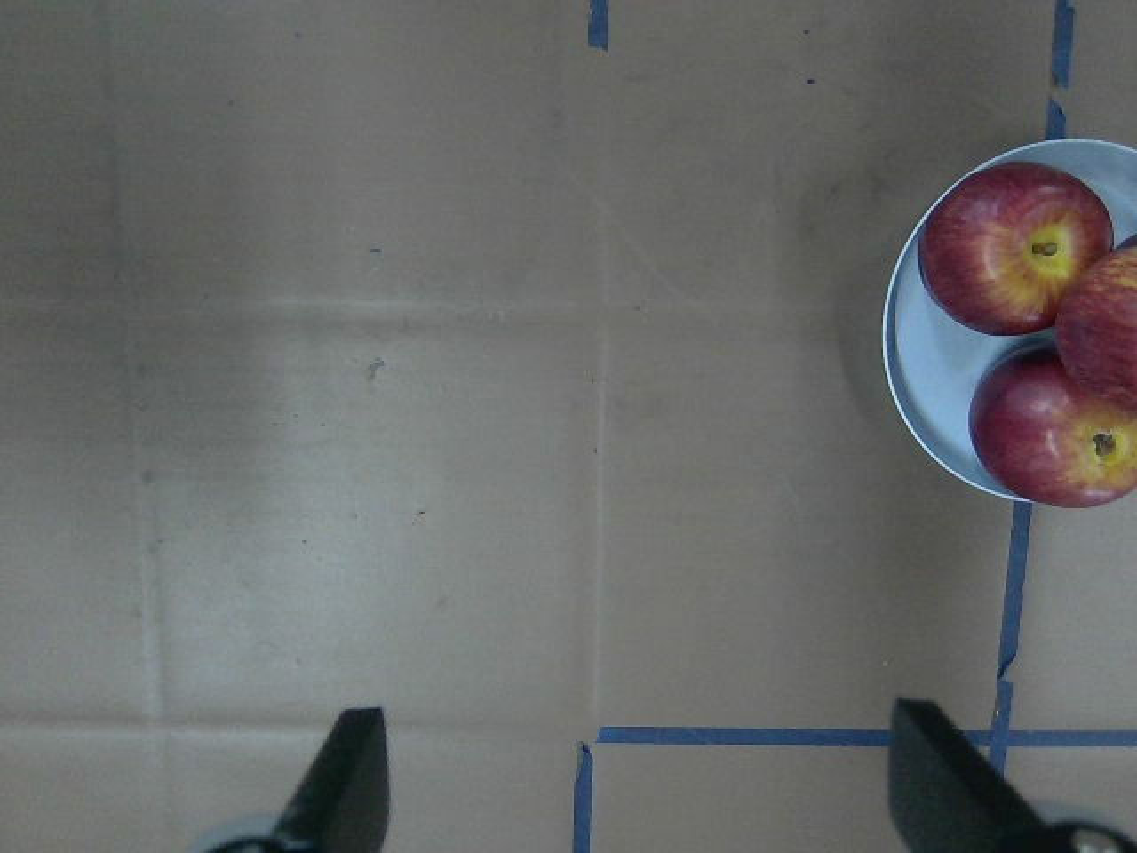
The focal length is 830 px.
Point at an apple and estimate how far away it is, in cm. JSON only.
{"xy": [1017, 230], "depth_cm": 36.2}
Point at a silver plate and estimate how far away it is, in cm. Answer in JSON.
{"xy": [937, 359], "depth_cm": 43.6}
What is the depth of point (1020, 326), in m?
0.377
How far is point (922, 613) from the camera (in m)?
0.462
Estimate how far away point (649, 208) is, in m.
0.430
